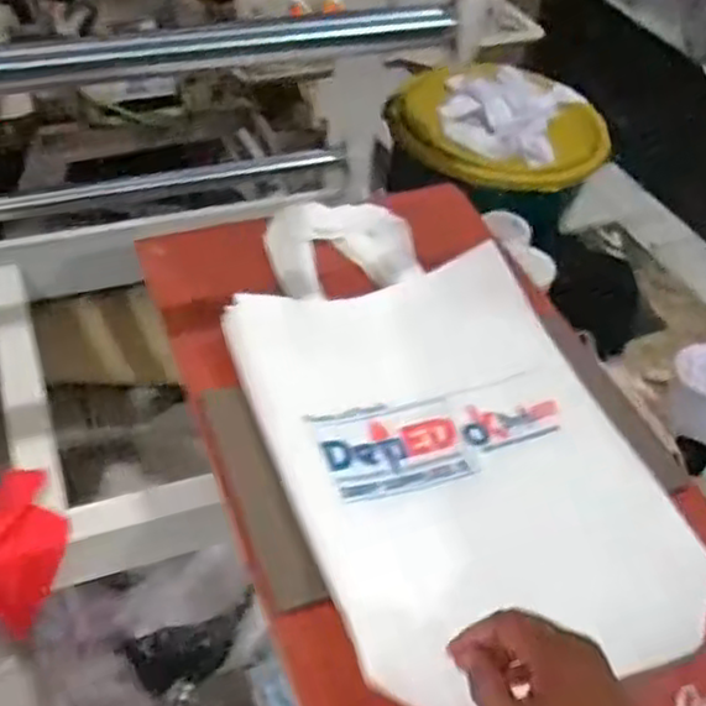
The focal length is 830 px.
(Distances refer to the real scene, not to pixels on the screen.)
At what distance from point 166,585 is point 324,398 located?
556 millimetres

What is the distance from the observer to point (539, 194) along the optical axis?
1708 mm

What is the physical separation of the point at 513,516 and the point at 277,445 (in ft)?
0.68

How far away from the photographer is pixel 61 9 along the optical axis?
1.33 m

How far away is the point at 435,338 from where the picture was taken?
0.83m

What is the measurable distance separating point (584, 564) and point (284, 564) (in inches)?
9.17

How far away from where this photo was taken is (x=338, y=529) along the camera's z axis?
663 millimetres

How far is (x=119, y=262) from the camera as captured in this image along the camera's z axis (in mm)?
1197

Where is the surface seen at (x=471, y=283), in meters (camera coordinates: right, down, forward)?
(0.121, -0.071, 0.859)

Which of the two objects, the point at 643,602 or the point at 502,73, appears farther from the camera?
the point at 502,73

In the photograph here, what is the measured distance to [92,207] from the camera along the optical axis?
3.873ft

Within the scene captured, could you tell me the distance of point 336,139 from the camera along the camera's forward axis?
1101 millimetres

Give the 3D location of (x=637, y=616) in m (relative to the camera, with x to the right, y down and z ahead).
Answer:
(0.210, 0.195, 0.625)

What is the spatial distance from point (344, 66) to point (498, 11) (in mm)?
619

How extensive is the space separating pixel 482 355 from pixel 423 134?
1033 millimetres

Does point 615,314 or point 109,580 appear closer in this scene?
point 109,580

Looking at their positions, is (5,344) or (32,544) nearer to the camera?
(32,544)

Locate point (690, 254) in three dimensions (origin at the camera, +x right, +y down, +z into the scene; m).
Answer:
(0.983, -0.288, 2.489)

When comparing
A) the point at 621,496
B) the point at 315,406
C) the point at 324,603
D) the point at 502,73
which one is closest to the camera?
the point at 324,603

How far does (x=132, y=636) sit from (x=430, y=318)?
66.1 centimetres

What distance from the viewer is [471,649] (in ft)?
1.73

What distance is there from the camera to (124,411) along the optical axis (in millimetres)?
1733

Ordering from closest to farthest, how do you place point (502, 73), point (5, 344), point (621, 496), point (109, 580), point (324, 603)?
point (324, 603) → point (621, 496) → point (5, 344) → point (109, 580) → point (502, 73)
